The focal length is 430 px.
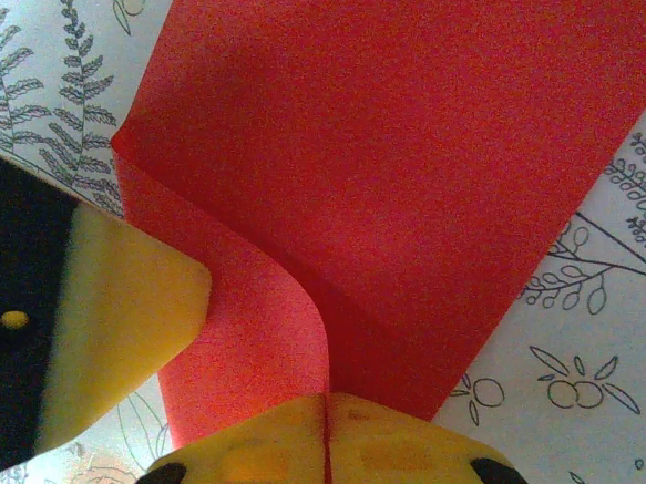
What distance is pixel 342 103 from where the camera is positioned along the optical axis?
0.09 m

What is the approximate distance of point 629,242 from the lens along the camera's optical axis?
7.4 cm

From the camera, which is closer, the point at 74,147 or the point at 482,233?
the point at 482,233

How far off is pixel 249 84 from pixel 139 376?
0.207ft

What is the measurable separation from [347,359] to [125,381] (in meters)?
0.04

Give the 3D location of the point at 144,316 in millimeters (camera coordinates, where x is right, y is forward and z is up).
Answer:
(-29, 71, -12)

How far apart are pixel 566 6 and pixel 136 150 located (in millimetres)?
95

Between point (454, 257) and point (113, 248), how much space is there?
0.06m

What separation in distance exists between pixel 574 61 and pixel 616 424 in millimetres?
64

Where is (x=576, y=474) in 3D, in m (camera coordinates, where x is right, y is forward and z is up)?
(0.047, 0.078, -0.043)

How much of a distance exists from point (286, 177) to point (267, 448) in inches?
2.07

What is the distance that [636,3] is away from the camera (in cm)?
7.1

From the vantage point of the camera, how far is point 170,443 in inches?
4.33

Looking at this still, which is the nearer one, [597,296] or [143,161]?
[597,296]

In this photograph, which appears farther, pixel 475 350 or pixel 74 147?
pixel 74 147

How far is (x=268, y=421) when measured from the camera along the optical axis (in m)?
0.07

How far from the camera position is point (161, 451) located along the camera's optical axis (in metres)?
0.11

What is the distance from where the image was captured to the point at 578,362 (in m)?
0.08

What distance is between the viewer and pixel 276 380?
3.71 inches

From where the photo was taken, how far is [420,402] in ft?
0.28

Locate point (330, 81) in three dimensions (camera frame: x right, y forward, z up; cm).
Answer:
(0.2, 8.8, 3.3)
